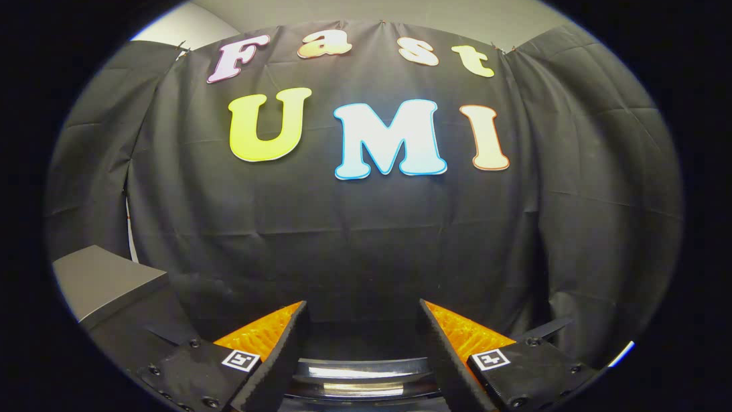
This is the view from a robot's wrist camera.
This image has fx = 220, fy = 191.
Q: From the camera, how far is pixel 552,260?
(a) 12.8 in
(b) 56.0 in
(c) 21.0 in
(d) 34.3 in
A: (c) 21.0 in
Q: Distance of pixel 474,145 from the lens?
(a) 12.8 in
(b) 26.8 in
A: (b) 26.8 in
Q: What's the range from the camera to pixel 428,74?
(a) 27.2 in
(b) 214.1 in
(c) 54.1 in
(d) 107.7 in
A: (a) 27.2 in
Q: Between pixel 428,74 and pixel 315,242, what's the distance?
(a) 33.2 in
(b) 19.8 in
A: (a) 33.2 in
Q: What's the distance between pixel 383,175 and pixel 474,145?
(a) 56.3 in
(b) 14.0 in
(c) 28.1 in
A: (b) 14.0 in
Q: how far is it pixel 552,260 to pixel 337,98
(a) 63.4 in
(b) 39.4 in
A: (b) 39.4 in
